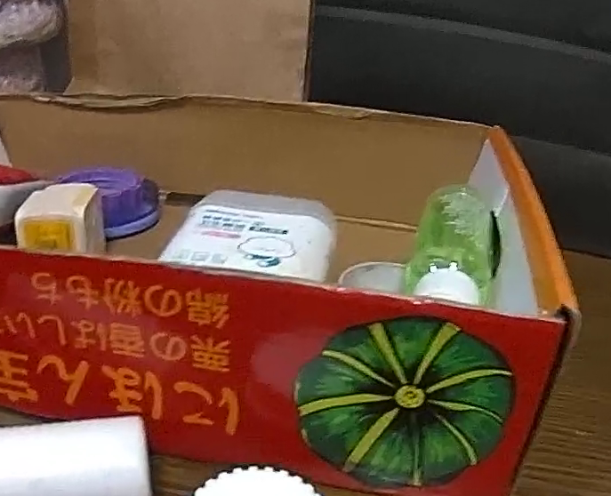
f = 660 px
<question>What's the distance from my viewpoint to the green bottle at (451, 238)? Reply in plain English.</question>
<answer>About 230 mm.</answer>
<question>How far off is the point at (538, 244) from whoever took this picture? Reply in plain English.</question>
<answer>201 mm from the camera.</answer>
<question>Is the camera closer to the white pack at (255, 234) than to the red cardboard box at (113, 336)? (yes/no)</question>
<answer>No.</answer>
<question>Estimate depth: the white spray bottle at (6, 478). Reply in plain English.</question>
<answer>About 150 mm from the camera.</answer>
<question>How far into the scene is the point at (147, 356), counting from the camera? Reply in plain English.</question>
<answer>179 mm, roughly.</answer>
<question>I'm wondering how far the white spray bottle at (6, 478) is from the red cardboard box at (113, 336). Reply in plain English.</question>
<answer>My estimate is 50 mm.</answer>
